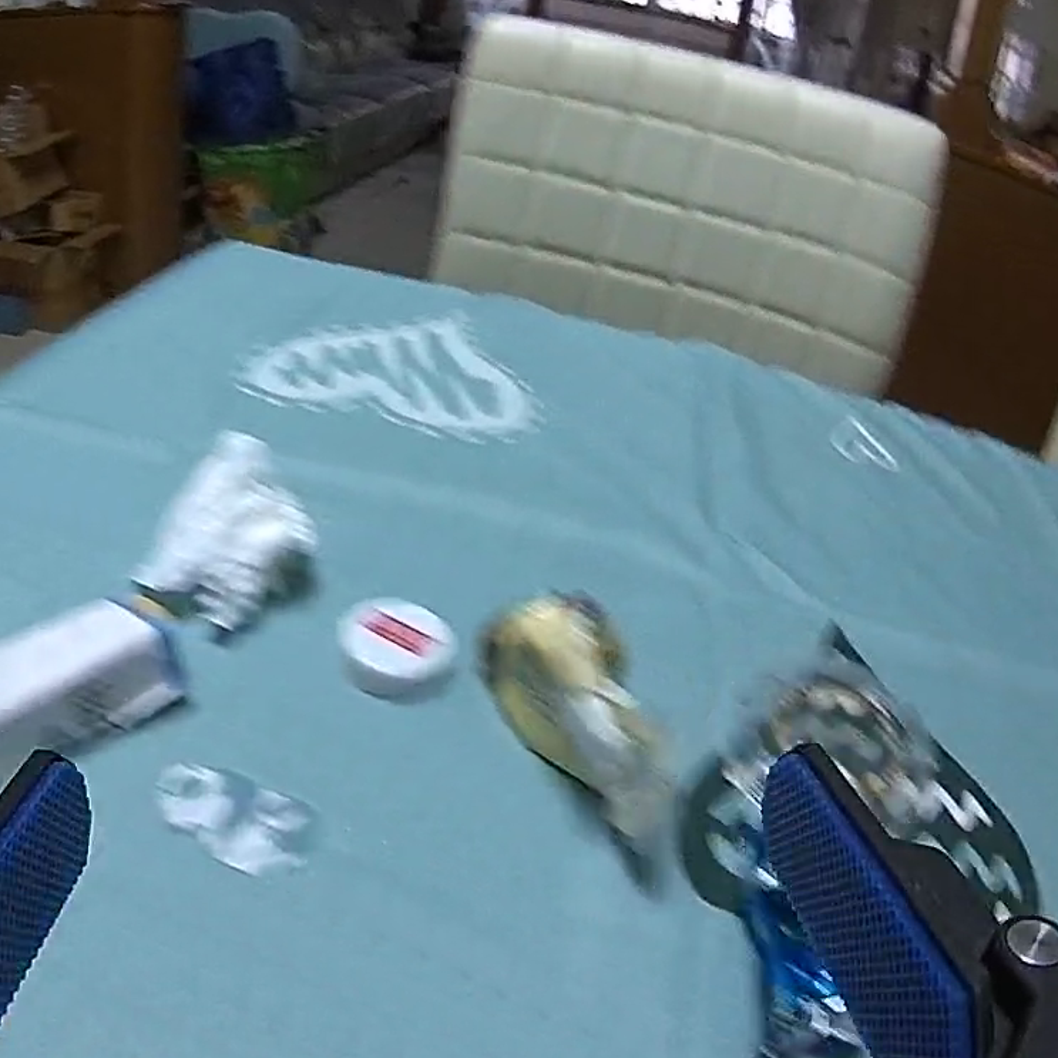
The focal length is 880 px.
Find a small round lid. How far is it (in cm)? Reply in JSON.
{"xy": [400, 650], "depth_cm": 30.3}
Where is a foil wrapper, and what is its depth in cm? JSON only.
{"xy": [568, 705], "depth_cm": 25.6}
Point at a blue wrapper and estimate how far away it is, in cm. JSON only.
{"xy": [798, 981], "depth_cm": 20.2}
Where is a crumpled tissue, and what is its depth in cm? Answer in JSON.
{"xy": [237, 526], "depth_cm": 32.1}
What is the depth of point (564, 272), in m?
0.692
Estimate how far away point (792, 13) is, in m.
4.504
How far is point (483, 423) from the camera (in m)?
0.460
